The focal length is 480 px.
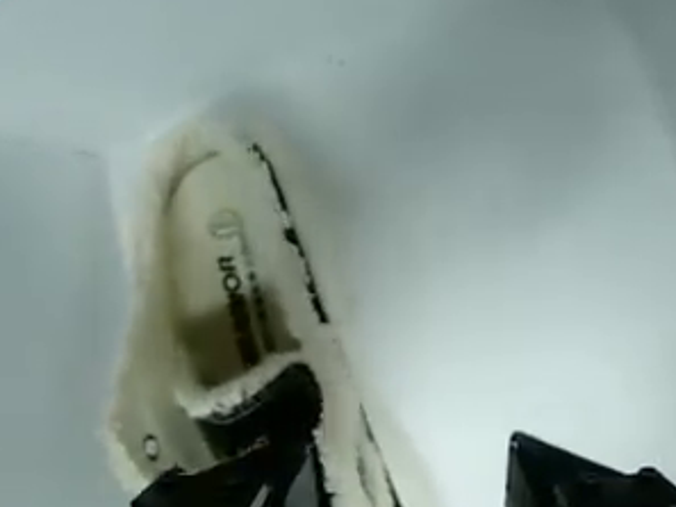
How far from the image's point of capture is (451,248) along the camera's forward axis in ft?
0.688

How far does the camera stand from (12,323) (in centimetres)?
15.8

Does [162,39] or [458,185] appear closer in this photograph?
[162,39]

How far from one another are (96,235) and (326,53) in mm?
148

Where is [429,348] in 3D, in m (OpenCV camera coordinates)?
(0.041, 0.043, 0.211)

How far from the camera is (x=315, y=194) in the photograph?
22.0cm

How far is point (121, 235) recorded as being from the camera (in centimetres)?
24.1

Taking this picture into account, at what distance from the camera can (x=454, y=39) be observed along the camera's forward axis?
20.9 centimetres

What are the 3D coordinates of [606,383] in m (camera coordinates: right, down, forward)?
(0.125, 0.062, 0.196)

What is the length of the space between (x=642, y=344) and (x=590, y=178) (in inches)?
3.31

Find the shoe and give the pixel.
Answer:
(228, 326)

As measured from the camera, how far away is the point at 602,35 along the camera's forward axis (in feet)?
0.646

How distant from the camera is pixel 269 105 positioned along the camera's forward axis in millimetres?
224

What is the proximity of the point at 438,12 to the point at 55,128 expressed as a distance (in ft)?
0.626

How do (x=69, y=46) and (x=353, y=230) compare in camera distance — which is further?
(x=353, y=230)

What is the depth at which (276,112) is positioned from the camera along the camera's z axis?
224mm

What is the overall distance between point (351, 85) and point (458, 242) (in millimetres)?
89

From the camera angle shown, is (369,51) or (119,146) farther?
(119,146)
